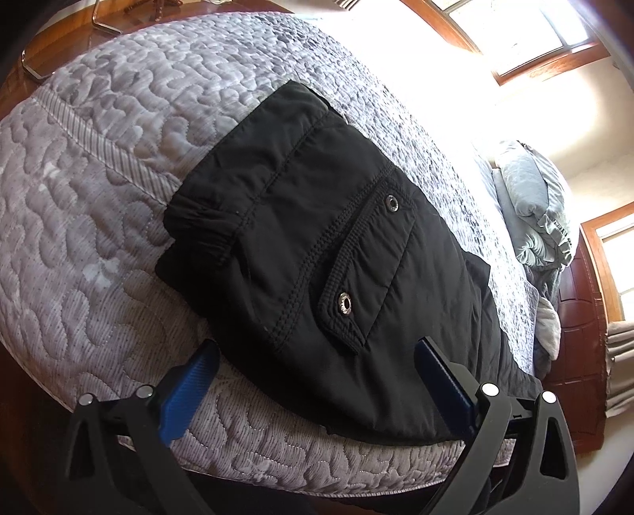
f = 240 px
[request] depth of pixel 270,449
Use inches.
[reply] 4.6 in
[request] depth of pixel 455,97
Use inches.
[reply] 52.8 in
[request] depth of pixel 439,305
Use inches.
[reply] 7.3 in
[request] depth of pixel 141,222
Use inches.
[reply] 4.3 in
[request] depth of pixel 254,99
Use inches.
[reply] 6.9 in
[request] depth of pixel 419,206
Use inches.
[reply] 7.1 in
